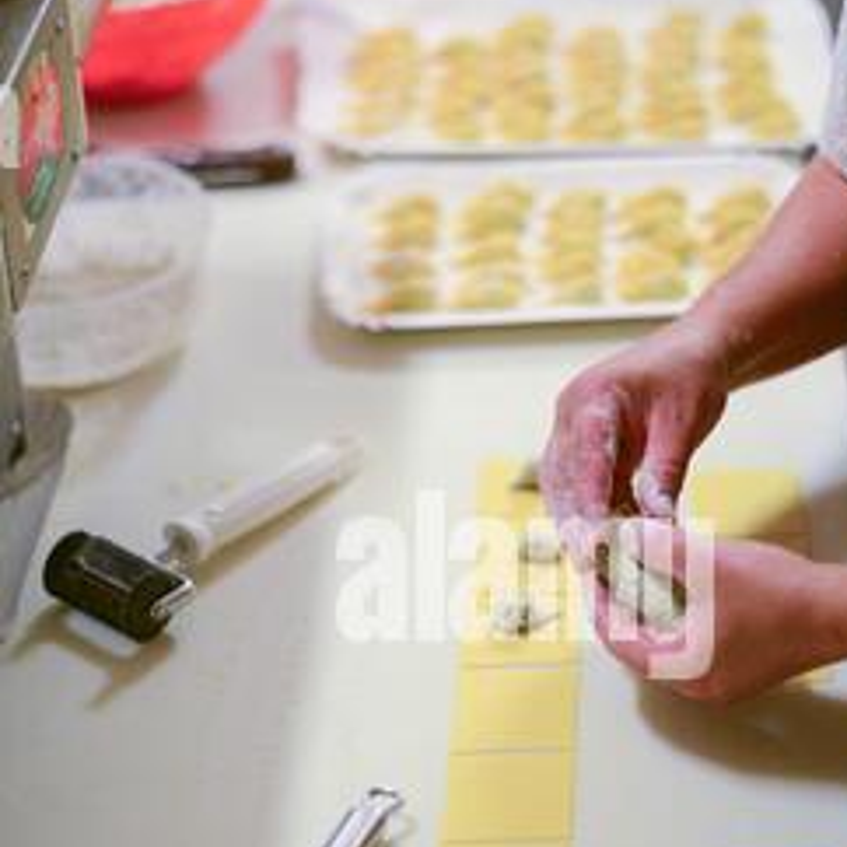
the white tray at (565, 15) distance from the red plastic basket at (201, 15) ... 1.0 ft.
